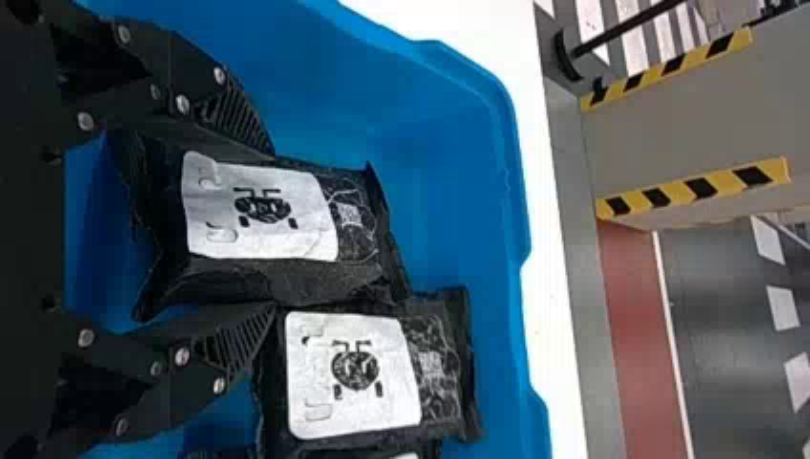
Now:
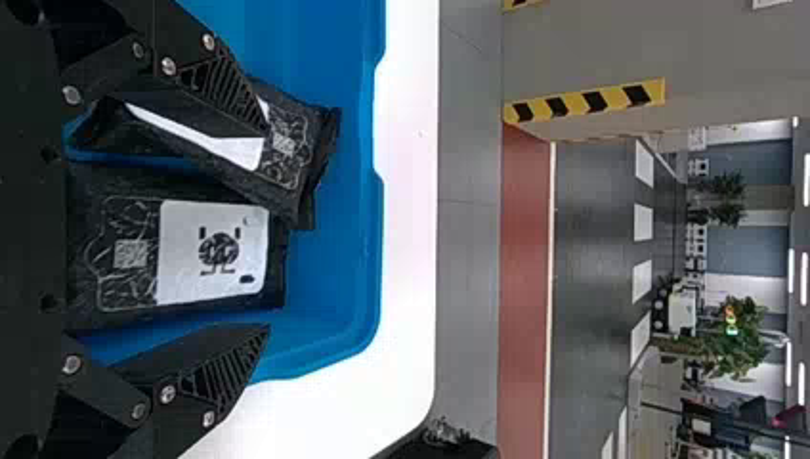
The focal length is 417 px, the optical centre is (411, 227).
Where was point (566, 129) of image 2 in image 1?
[670, 217]
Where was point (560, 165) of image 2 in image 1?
[667, 254]
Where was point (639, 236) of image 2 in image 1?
[781, 324]
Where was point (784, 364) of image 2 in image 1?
out of view
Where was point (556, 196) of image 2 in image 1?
[669, 288]
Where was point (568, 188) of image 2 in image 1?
[681, 278]
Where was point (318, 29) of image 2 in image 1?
[452, 229]
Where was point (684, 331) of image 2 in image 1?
out of view
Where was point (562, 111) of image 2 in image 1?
[663, 202]
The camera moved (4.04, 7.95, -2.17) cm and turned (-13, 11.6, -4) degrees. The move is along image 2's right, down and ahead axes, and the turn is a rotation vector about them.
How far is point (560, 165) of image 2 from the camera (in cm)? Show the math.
Match in image 1: (667, 254)
Lens distortion: small
With the camera's turn undone = (667, 254) rotated by (13, -11.6, 4) degrees = (564, 174)
Parallax in y = 174 - 165 = 9 px, too small to triangulate
Depth: about 327.4 cm
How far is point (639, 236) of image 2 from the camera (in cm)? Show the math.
Match in image 1: (781, 324)
Lens distortion: small
With the camera's turn undone = (781, 324) rotated by (13, -11.6, 4) degrees = (641, 240)
Parallax in y = 240 - 236 = 4 px, too small to triangulate
Depth: about 639.8 cm
